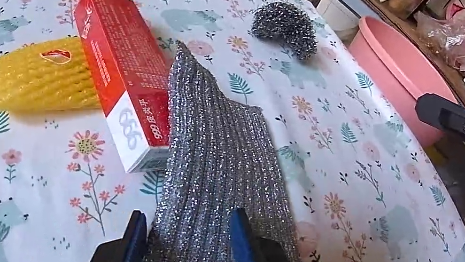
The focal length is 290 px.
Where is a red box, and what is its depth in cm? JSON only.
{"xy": [127, 67], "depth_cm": 14.5}
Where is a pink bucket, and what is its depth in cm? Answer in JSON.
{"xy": [399, 68], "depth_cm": 26.6}
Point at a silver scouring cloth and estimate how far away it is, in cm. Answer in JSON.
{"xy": [221, 166], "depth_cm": 15.0}
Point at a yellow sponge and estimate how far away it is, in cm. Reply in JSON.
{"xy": [47, 75], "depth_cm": 14.5}
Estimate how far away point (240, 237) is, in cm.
10.1
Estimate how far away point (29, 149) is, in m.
0.14
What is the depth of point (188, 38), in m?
0.24
